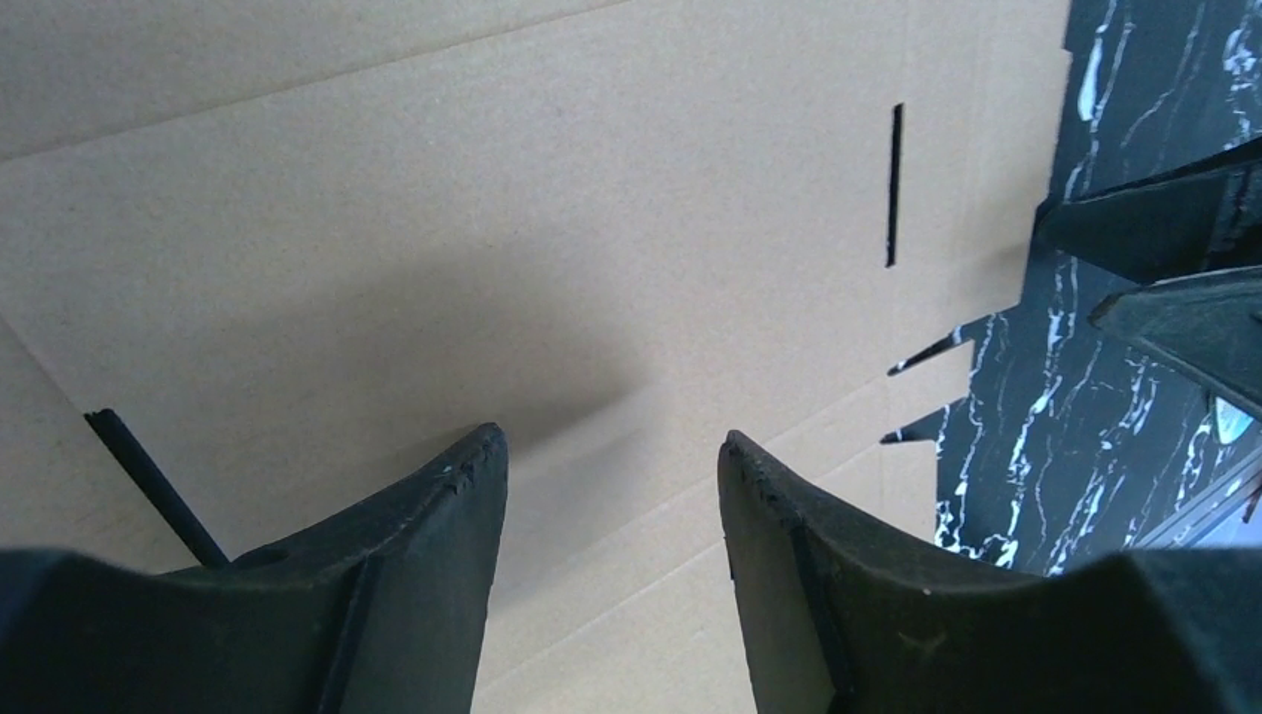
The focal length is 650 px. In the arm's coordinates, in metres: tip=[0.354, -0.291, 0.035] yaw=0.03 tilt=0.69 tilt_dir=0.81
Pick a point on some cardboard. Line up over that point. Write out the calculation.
Cardboard: pixel (532, 229)
Where the gripper would land: (574, 408)
Error right in the image ≈ -0.010 m
Error up in the image ≈ 0.046 m
Image right, in the arm's axes = (cos(yaw), sin(yaw)) = (cos(0.03), sin(0.03)) = (1.000, 0.030)
Image up, in the arm's axes = (-sin(yaw), cos(yaw)) = (-0.030, 1.000)
Move = error right × image right + error up × image up = -0.010 × (1.000, 0.030) + 0.046 × (-0.030, 1.000) = (-0.011, 0.046) m
New position = tip + move = (0.354, -0.291) + (-0.011, 0.046) = (0.343, -0.245) m
Length of the move = √((-0.011)² + 0.046²) = 0.047 m
Already lined up (within 0.02 m)? 0.047 ≥ 0.02, so no
